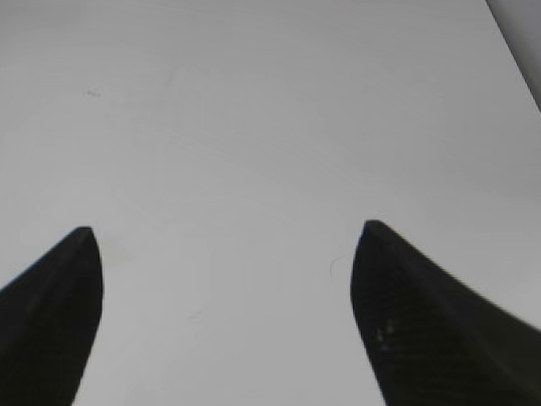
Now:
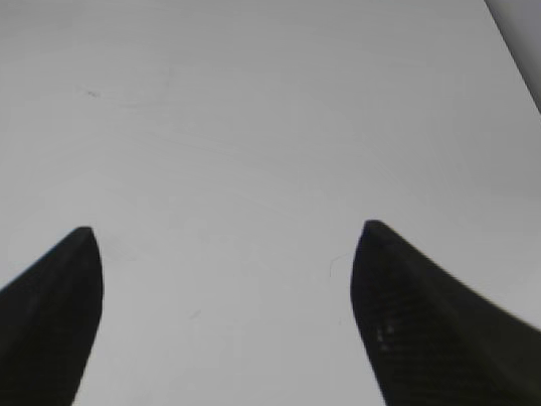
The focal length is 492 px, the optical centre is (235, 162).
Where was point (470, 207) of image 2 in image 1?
[470, 207]
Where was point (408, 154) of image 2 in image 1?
[408, 154]
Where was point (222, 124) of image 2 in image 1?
[222, 124]
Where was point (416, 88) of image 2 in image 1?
[416, 88]
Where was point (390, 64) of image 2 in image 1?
[390, 64]
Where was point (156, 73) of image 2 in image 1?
[155, 72]
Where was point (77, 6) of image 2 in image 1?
[77, 6]
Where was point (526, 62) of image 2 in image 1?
[527, 62]
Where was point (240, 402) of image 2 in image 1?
[239, 403]
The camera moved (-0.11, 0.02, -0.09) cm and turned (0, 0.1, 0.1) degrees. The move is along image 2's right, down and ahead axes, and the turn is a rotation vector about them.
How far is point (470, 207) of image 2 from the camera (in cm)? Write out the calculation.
Same point in image 1: (470, 207)
Lens distortion: small
Corrected for the turn = (470, 207) rotated by (0, -0.1, -0.1) degrees = (469, 207)
Parallax in x = 469 - 470 = -1 px, too small to triangulate
Estimated depth ≈ 38.0 cm
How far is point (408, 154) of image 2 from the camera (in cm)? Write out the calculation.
Same point in image 1: (408, 154)
Lens distortion: small
Corrected for the turn = (408, 154) rotated by (0, -0.1, -0.1) degrees = (407, 154)
Parallax in x = 407 - 408 = -1 px, too small to triangulate
Estimated depth ≈ 41.0 cm
